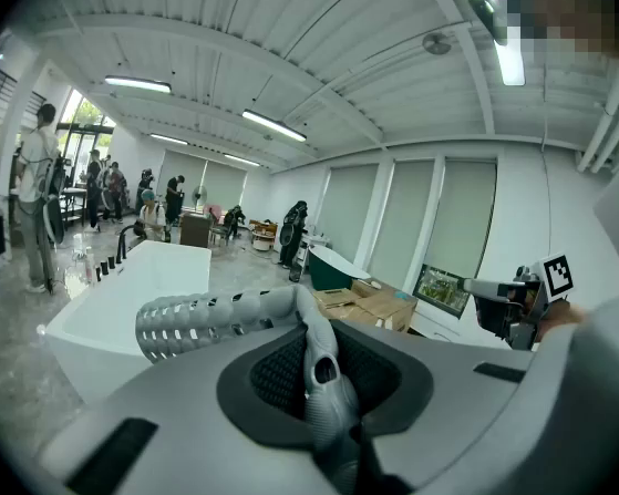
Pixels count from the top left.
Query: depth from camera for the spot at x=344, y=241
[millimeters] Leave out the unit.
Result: 3407
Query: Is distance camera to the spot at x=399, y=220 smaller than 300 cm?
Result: Yes.
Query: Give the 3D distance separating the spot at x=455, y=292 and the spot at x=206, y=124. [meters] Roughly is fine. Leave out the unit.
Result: 6.04
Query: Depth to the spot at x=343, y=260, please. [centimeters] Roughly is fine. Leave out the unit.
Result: 294
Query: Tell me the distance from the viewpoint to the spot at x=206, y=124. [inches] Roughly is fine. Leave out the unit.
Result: 126
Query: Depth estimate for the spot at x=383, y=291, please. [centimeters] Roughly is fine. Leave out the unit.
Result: 186
